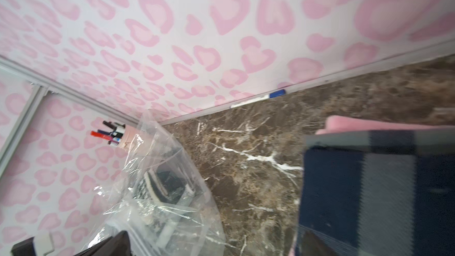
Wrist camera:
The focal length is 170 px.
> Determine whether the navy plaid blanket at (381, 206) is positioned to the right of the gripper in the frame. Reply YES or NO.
YES
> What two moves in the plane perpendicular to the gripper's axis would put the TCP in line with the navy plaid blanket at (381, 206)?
right 14.0 cm; down 2.2 cm
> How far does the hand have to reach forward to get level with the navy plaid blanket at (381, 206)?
4.6 cm
